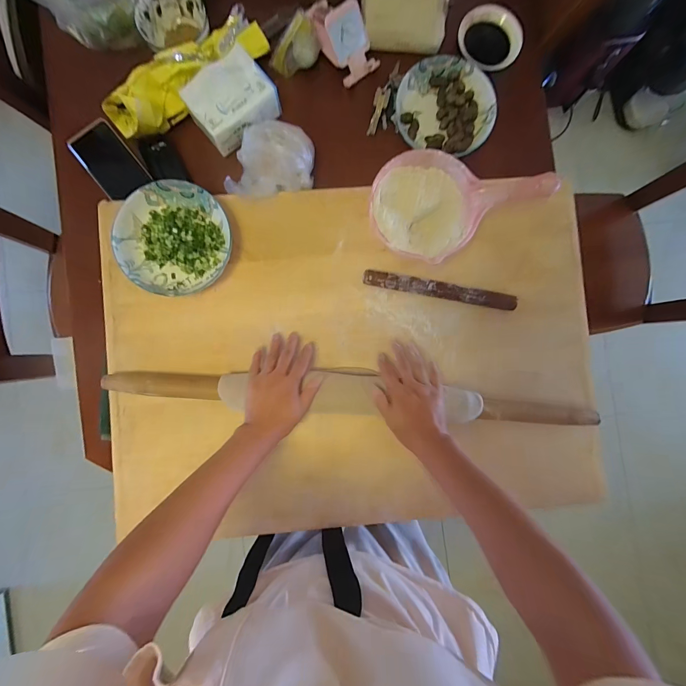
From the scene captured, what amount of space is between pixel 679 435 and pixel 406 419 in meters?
1.63

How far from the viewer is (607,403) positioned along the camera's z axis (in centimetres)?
128.7

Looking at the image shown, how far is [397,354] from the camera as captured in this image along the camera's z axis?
0.50 metres

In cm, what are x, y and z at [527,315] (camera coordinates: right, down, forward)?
(30.2, -4.5, 52.7)

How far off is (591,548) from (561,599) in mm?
1490

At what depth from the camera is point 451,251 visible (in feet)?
1.54

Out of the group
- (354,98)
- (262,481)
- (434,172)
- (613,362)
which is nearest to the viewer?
(434,172)

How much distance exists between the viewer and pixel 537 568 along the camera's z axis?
0.32 m

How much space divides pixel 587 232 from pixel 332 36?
3.087 feet

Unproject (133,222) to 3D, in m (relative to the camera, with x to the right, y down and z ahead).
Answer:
(-0.325, -0.187, 0.502)

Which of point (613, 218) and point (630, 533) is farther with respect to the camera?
point (630, 533)

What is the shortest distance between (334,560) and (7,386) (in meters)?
1.54

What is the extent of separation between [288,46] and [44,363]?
86.7cm

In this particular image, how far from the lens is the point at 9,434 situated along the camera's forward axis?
51.28 inches

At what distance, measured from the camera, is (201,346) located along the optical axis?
20.18 inches

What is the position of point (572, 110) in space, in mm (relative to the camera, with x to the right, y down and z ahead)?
(886, -897, 1250)

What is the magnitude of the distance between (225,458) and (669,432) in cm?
180.1

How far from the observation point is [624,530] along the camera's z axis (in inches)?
53.51

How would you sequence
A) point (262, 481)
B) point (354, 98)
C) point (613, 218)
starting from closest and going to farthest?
point (262, 481), point (354, 98), point (613, 218)

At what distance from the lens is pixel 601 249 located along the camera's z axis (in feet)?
3.29

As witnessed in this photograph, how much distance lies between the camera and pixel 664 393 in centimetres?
132.4

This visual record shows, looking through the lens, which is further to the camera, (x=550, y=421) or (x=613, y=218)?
(x=613, y=218)

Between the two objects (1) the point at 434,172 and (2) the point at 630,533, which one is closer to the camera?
(1) the point at 434,172
